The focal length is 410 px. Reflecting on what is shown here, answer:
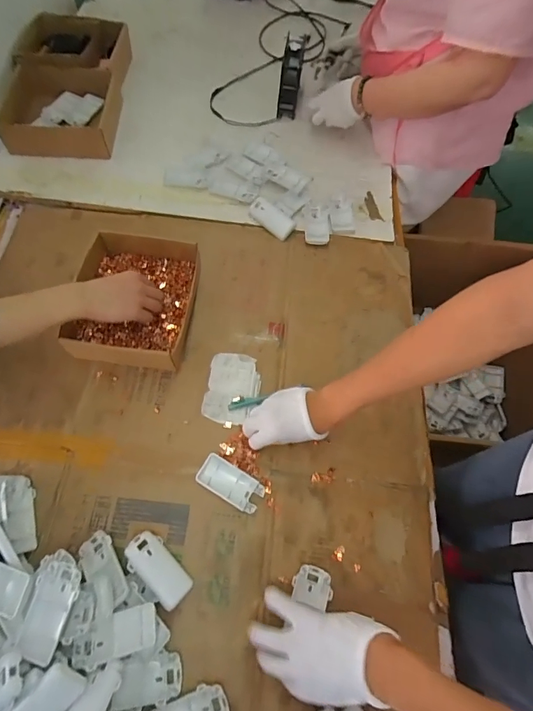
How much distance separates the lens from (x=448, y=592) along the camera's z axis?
0.561 m

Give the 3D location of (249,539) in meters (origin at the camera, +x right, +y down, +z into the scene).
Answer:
(-0.023, 0.251, 0.558)

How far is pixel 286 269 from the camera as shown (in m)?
0.735

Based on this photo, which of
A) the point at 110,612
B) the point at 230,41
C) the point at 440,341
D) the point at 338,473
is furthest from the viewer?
the point at 230,41

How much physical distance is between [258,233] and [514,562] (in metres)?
0.612

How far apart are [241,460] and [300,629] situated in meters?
0.217

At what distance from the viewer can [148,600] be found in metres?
0.502

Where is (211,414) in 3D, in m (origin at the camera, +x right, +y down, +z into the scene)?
(-0.084, 0.090, 0.622)

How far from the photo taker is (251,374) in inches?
25.56

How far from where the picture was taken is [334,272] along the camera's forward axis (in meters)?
0.741

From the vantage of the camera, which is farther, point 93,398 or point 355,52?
point 355,52

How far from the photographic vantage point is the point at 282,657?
0.454m

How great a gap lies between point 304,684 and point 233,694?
0.104 metres

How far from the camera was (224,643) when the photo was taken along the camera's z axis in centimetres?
51.0

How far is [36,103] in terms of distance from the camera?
2.723 feet

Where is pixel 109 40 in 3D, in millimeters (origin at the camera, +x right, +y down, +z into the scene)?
(-346, -694, 878)

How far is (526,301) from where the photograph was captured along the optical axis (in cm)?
35.1

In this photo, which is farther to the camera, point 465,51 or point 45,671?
point 465,51

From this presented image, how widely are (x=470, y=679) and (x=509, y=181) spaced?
170.2 cm

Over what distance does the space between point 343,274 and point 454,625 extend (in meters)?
0.549

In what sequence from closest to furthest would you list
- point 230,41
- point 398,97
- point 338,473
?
1. point 338,473
2. point 398,97
3. point 230,41

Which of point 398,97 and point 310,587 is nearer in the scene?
point 310,587

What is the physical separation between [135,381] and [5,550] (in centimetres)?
26.8
